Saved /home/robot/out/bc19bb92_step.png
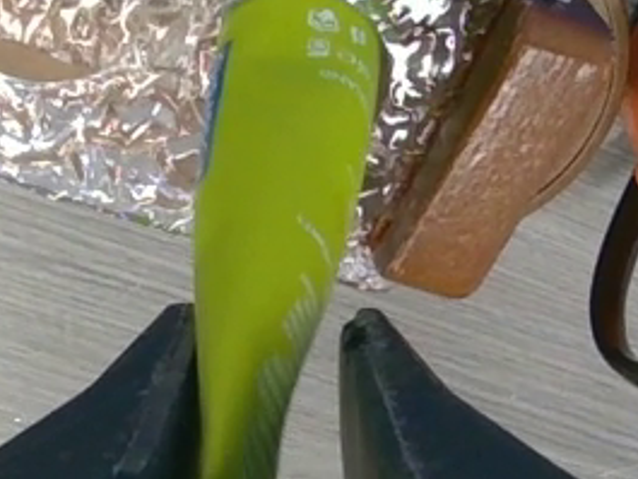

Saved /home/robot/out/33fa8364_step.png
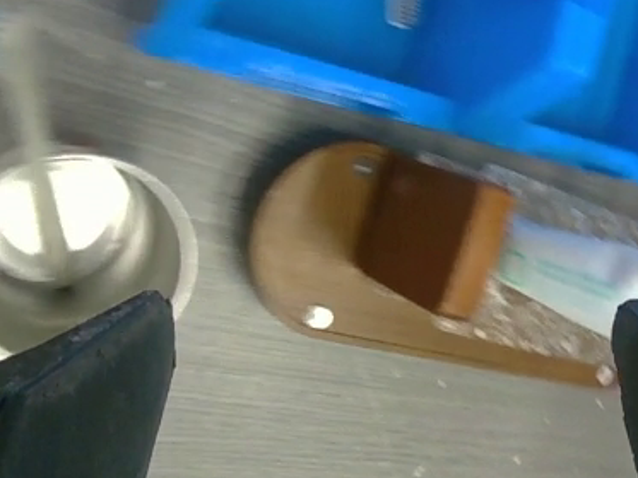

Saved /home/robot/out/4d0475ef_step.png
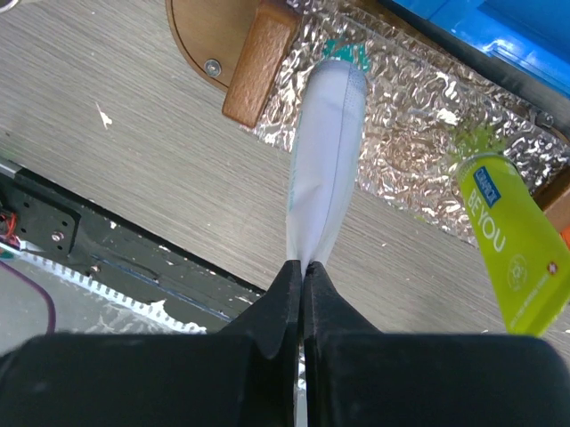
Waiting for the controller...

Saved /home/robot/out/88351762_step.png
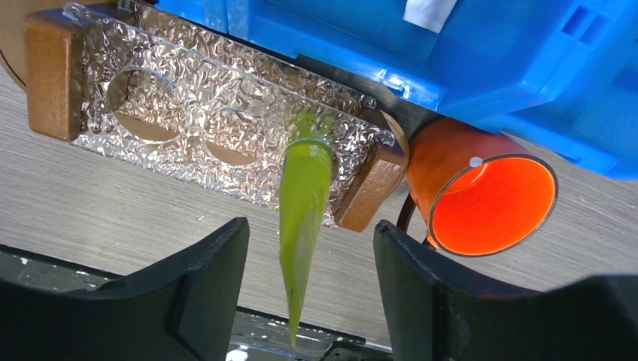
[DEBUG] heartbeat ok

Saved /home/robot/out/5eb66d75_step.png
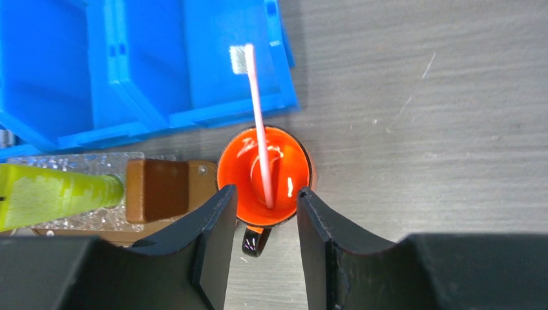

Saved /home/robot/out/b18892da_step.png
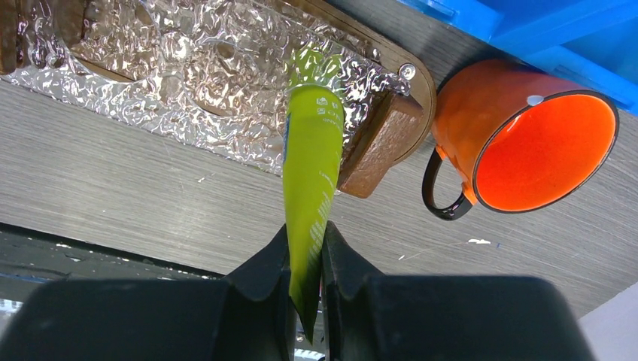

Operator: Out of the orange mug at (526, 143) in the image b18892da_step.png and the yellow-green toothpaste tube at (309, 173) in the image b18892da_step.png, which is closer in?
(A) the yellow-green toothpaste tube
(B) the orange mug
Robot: (A) the yellow-green toothpaste tube
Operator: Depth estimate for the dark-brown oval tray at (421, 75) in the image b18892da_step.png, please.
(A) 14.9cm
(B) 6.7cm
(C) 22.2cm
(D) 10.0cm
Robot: (C) 22.2cm
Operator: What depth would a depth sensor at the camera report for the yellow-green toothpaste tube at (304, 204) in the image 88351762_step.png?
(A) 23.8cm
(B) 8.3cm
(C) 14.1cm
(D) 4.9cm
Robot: (C) 14.1cm
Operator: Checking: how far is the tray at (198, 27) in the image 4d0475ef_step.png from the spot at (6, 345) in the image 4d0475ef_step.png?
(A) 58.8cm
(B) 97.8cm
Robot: (A) 58.8cm
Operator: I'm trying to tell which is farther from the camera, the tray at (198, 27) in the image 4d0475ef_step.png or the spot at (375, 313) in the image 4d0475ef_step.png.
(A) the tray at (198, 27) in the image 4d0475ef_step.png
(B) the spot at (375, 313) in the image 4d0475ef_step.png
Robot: (B) the spot at (375, 313) in the image 4d0475ef_step.png
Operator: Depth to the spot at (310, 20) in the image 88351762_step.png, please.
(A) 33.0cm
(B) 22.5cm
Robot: (B) 22.5cm
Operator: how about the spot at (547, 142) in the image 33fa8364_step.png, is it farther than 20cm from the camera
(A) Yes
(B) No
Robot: (A) Yes
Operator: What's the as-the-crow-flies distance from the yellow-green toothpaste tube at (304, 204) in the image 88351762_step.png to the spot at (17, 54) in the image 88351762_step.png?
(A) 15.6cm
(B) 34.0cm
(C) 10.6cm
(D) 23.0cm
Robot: (D) 23.0cm
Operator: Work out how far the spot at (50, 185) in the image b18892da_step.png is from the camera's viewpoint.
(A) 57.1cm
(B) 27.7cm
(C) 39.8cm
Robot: (B) 27.7cm
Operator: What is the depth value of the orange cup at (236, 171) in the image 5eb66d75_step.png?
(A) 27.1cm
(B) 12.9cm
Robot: (A) 27.1cm
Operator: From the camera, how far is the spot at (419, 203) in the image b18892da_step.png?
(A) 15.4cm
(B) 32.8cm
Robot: (B) 32.8cm
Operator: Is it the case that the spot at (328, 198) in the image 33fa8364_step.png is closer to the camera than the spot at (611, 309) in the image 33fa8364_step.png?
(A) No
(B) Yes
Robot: (A) No
